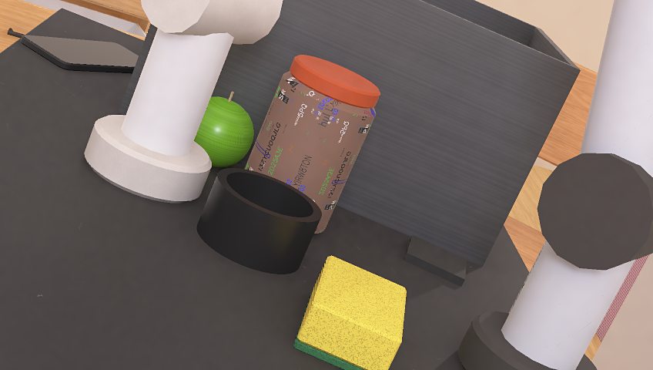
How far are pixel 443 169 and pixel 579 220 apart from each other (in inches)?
11.83

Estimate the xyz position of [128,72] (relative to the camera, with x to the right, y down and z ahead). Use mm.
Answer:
(-226, -129, 1182)

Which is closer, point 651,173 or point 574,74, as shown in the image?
point 651,173

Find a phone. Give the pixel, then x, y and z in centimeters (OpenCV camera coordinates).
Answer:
[82,54], at (-27.1, -14.5, 114.9)

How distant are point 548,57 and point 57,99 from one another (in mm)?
475

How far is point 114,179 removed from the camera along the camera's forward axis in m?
0.851

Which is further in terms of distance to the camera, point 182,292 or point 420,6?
point 420,6

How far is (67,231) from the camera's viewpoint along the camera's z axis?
2.428 feet

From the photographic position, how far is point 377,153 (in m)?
1.028

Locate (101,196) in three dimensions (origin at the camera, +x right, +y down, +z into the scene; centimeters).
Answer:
(-18.0, 0.9, 82.4)

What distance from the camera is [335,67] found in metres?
0.930

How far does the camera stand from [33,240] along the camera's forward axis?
2.315 feet

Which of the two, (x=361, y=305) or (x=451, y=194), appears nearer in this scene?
(x=361, y=305)

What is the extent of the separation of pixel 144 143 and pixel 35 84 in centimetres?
21.2

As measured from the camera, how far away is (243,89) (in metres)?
1.020

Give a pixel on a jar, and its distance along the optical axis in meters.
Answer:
(315,130), 0.880 meters

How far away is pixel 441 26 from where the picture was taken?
98.9cm

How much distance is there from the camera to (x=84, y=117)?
0.982 metres

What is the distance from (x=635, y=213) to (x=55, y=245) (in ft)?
1.317
